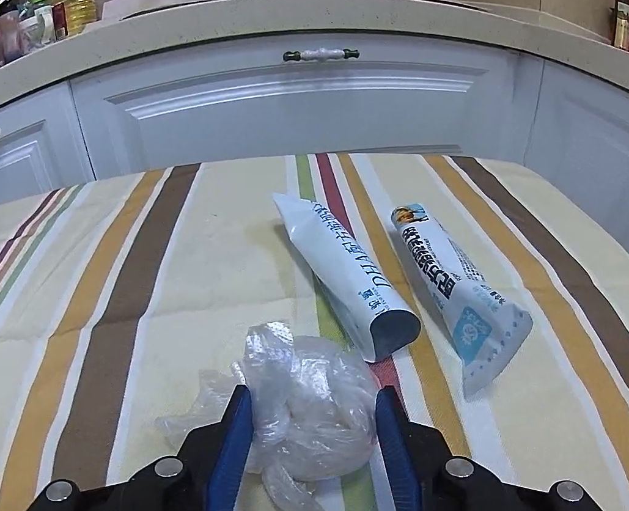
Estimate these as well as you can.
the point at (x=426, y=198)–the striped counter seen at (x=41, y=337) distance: 292 millimetres
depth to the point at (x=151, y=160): 562 millimetres
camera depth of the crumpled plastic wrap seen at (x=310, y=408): 114 millimetres
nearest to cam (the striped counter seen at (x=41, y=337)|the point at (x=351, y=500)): The point at (x=351, y=500)
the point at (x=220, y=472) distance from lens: 73 millimetres
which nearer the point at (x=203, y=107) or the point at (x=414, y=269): The point at (x=414, y=269)
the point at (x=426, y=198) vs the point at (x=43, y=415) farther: The point at (x=426, y=198)
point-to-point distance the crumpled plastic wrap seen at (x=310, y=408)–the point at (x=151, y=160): 559 millimetres
